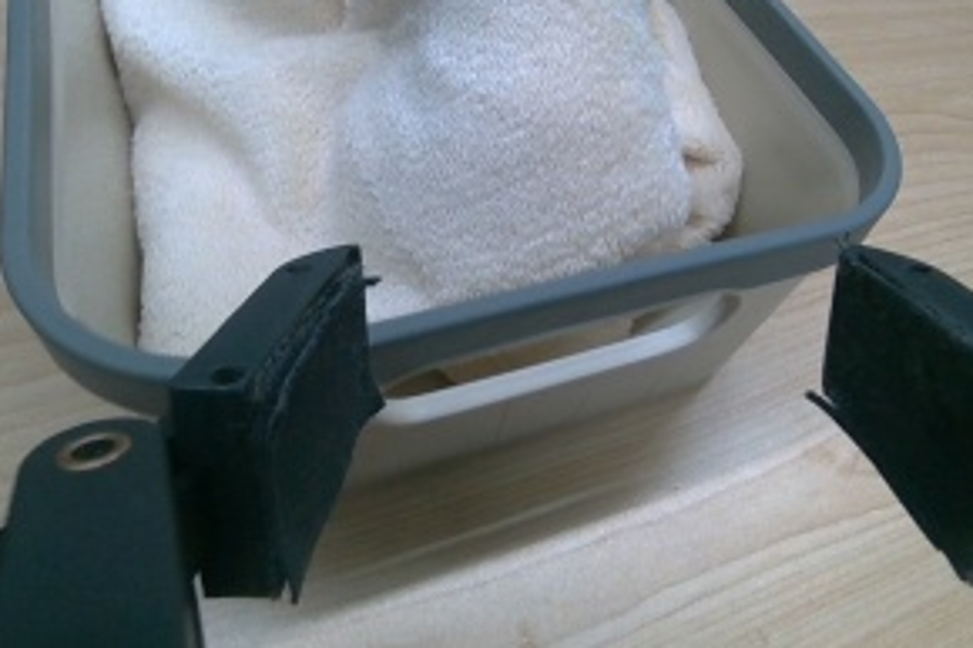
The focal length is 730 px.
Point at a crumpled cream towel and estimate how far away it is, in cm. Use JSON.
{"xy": [484, 102], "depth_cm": 16.0}
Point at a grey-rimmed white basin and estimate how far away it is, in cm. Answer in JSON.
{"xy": [45, 303], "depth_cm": 11.8}
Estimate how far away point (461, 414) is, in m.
0.164
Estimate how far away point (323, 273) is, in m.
0.091
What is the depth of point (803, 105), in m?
0.204
